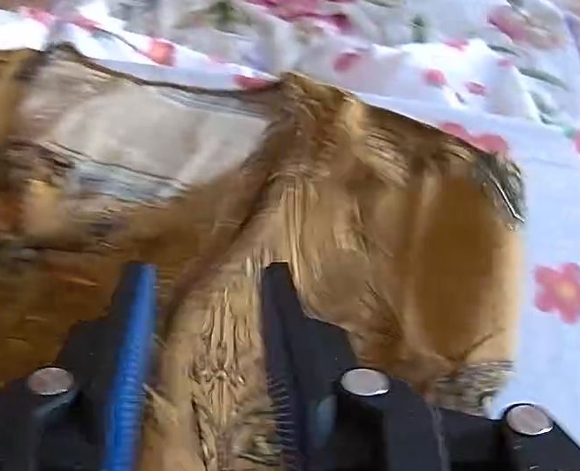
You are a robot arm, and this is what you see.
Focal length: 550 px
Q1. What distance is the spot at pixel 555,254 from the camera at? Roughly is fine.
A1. About 24 cm.

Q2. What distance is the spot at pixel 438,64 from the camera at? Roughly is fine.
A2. About 71 cm.

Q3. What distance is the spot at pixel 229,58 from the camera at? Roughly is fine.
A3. About 74 cm.

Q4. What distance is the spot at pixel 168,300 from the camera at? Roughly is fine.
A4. About 20 cm.

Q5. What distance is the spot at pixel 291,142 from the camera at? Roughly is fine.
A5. About 27 cm.

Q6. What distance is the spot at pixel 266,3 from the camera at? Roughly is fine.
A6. About 86 cm.

